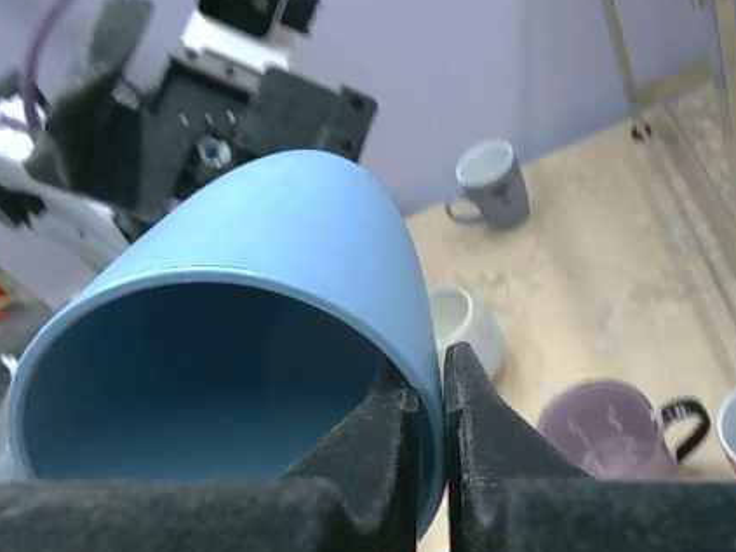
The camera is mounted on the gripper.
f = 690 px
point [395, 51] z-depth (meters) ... 0.811
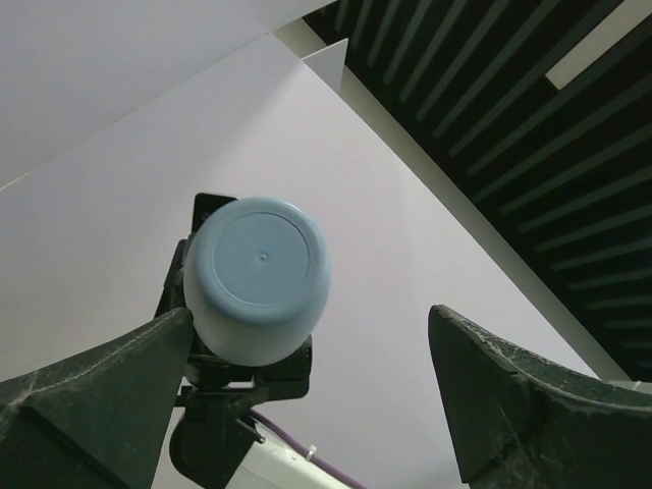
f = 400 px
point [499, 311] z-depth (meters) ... 0.773
